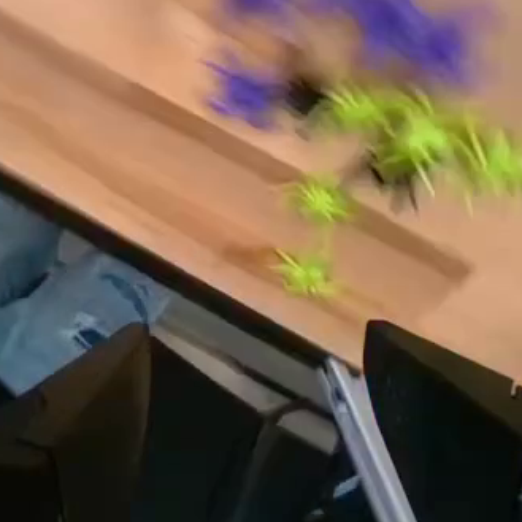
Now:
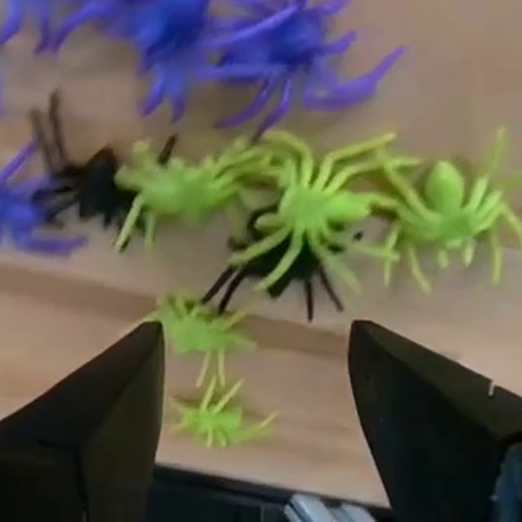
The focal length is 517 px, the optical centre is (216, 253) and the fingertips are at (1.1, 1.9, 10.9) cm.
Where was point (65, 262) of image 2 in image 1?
[259, 135]
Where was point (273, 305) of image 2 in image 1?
[376, 197]
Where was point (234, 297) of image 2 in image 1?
[352, 183]
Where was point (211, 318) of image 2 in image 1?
[334, 194]
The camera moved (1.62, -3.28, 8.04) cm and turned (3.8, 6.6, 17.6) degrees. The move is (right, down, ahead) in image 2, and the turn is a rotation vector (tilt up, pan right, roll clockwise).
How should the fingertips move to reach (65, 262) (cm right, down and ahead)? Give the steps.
In image 1: (259, 135)
Lens distortion: small
Without the rotation = (259, 135) rotated by (-3.8, -6.6, -17.6) degrees = (168, 172)
Shift in x = 168 - 65 = 103 px
Pixels from centre = 168 - 216 = -48 px
Depth = (focal length × move right - pixels from centre × move ahead) / shift = (517 × 1.62 - (-48) × 8.04) / 103 = (837.54 - (-385.92)) / 103 = 1223.46 / 103 = 11.9 cm
Right of the camera = (x - centre x) × depth / focal length = (65 - 216) × 11.9 / 517 = -3.5 cm
Down from the camera = (y - centre y) × depth / focal length = (262 - 253) × 11.9 / 517 = 0.2 cm
Offset = (right, down, depth) - fingertips = (-3.5, 0.2, 11.9) - (1.1, 1.9, 10.9) = (-4.6, -1.7, 1.0) cm
Between the fingers? maybe
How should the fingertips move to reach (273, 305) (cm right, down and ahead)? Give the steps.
In image 1: (376, 197)
Lens distortion: small
Without the rotation = (376, 197) rotated by (-3.8, -6.6, -17.6) degrees = (294, 197)
Shift in y = 197 - 305 = -108 px
Pixels from centre = 197 - 253 = -56 px
Depth = (focal length × move down - pixels from centre × move ahead) / shift = (517 × (-3.28) - (-56) × 8.04) / (-108) = (-1695.76 - (-450.24)) / (-108) = -1245.52 / (-108) = 11.5 cm
Right of the camera = (x - centre x) × depth / focal length = (273 - 216) × 11.5 / 517 = 1.3 cm
Down from the camera = (y - centre y) × depth / focal length = (305 - 253) × 11.5 / 517 = 1.2 cm
Offset = (right, down, depth) - fingertips = (1.3, 1.2, 11.5) - (1.1, 1.9, 10.9) = (0.2, -0.7, 0.6) cm
Between the fingers? maybe
